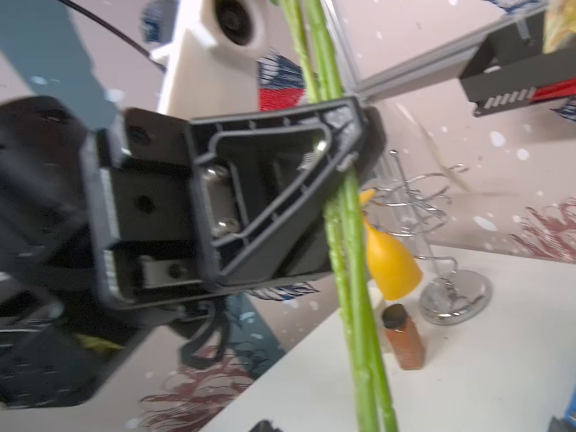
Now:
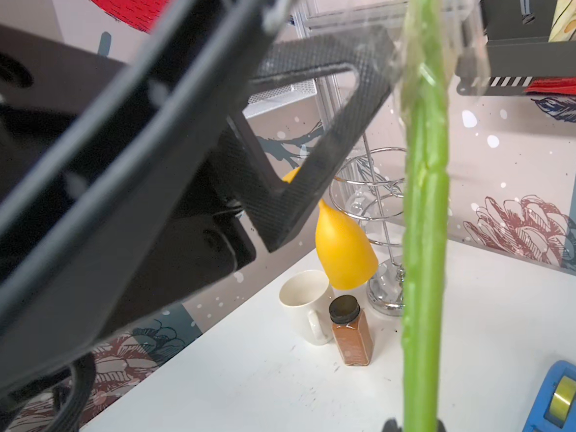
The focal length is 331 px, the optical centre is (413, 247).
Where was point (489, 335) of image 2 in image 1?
[534, 334]
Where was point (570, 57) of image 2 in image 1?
[558, 63]
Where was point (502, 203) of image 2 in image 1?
[541, 210]
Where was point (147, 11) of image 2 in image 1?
hidden
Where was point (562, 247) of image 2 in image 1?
out of view
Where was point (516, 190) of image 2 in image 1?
[553, 196]
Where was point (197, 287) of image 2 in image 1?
moved
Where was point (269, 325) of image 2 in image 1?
[338, 342]
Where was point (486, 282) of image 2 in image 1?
[532, 287]
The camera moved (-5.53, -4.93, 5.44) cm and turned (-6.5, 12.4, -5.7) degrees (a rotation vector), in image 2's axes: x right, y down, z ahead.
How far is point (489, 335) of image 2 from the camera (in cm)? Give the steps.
Same point in image 1: (534, 334)
Lens distortion: small, but non-square pixels can throw off triangulation
Estimated depth ≈ 53.2 cm
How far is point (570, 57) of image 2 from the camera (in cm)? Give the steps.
Same point in image 1: (558, 63)
Lens distortion: small, but non-square pixels can throw off triangulation
Estimated depth ≈ 34.1 cm
